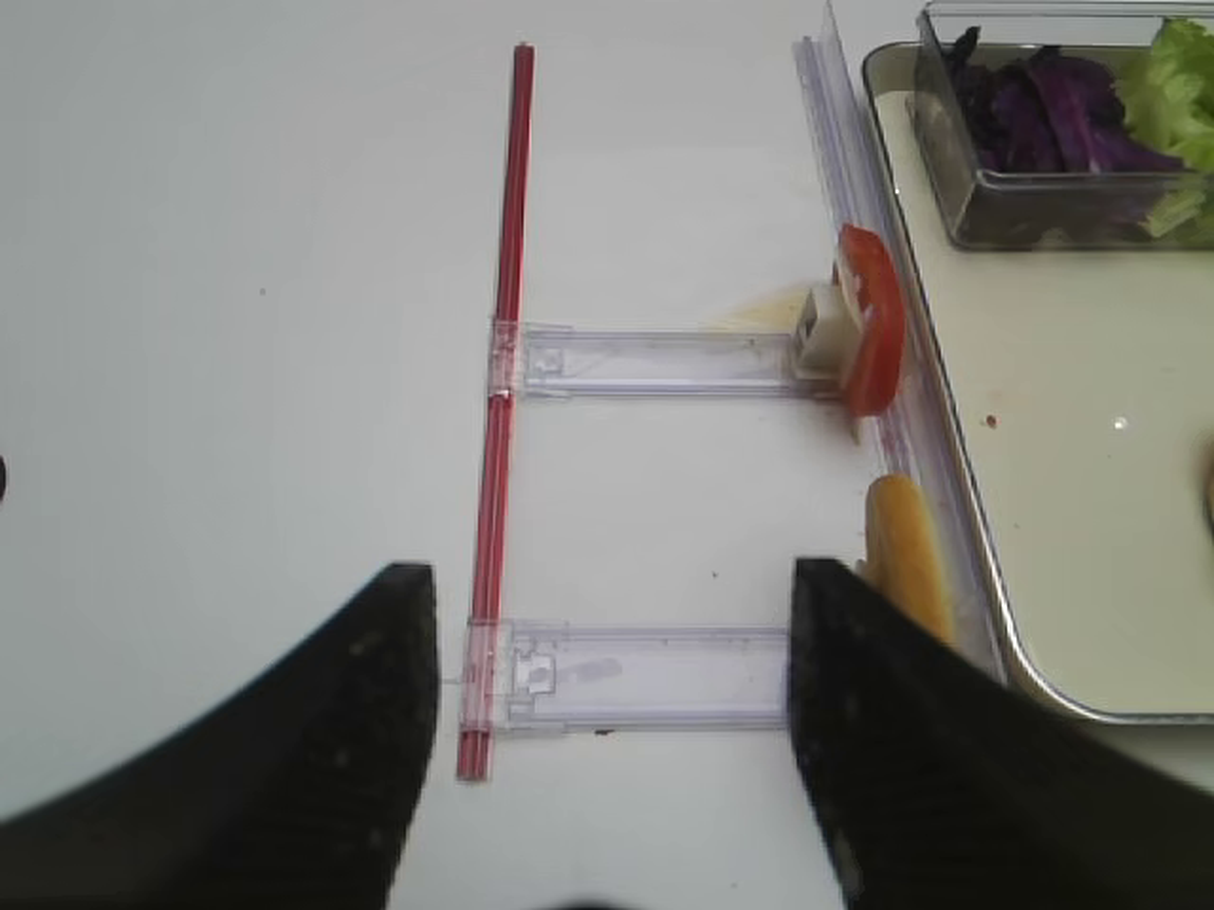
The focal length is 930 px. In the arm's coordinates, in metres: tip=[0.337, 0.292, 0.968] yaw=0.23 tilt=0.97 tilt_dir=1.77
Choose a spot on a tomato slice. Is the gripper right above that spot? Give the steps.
Tomato slice: pixel (865, 266)
Spot straight below the gripper: (575, 876)
Offset right in the picture ≈ 0.112 m
Offset up in the picture ≈ 0.212 m
Picture right, in the arm's axes = (cos(yaw), sin(yaw)) = (cos(0.23), sin(0.23)) = (0.974, 0.228)
Picture up, in the arm's axes = (-sin(yaw), cos(yaw)) = (-0.228, 0.974)
Move = offset right × picture right + offset up × picture up = 0.112 × (0.974, 0.228) + 0.212 × (-0.228, 0.974) = (0.061, 0.232) m
New position = tip + move = (0.337, 0.292) + (0.061, 0.232) = (0.398, 0.524) m
Distance to move = √(0.061² + 0.232²) = 0.240 m
Lined up (within 0.02 m)? 0.240 ≥ 0.02, so no
